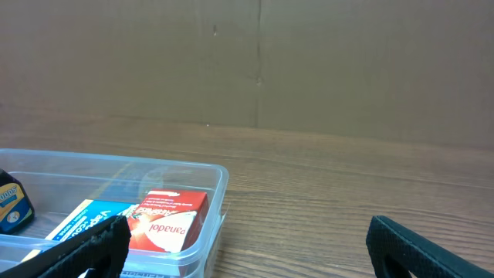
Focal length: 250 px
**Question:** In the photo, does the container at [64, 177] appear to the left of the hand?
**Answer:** Yes.

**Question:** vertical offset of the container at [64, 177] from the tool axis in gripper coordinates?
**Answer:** Down: 11.4 centimeters.

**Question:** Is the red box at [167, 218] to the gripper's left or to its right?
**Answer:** Left.

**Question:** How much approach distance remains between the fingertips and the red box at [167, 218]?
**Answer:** 12.4 centimeters.

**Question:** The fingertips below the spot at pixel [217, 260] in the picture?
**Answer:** No.

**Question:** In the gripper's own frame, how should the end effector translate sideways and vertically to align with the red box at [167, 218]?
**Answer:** Left: 7.9 centimeters, down: 10.8 centimeters.

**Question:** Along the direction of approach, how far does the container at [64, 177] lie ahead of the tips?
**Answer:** 20.4 centimeters.

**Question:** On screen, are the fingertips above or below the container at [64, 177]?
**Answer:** Below.

